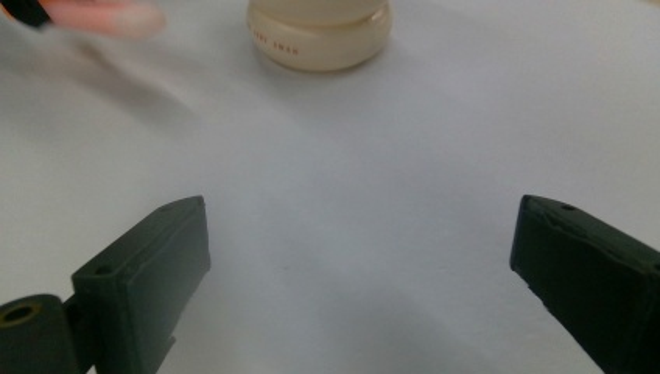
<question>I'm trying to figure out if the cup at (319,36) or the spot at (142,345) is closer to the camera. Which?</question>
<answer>spot at (142,345)</answer>
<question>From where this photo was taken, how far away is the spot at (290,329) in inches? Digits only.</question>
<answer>5.1</answer>
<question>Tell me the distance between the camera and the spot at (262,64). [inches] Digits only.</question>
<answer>9.2</answer>
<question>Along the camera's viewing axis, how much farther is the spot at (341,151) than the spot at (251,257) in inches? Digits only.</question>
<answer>1.5</answer>
